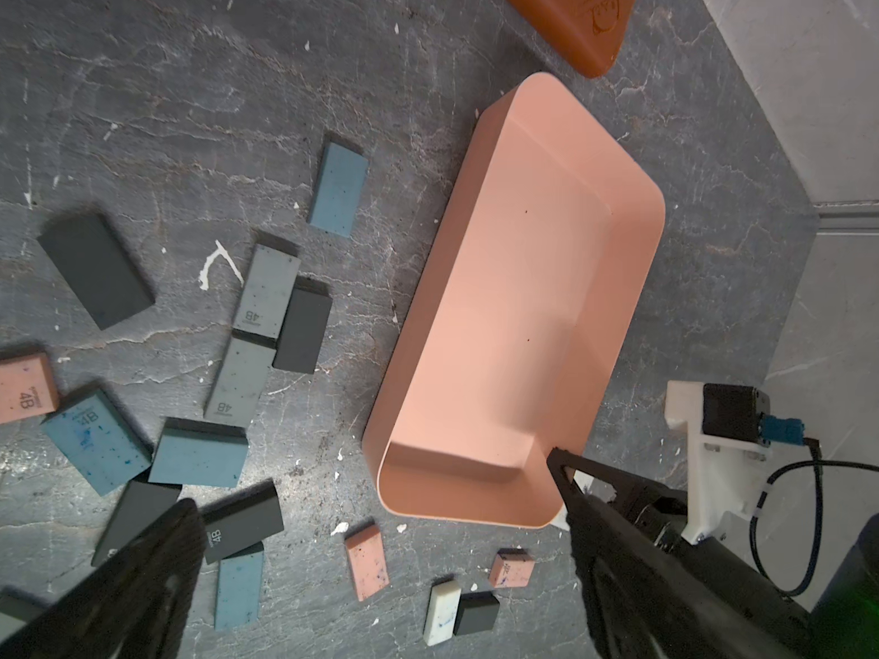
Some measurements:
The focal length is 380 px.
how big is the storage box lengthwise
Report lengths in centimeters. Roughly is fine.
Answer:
28 centimetres
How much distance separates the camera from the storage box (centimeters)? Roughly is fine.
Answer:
30 centimetres
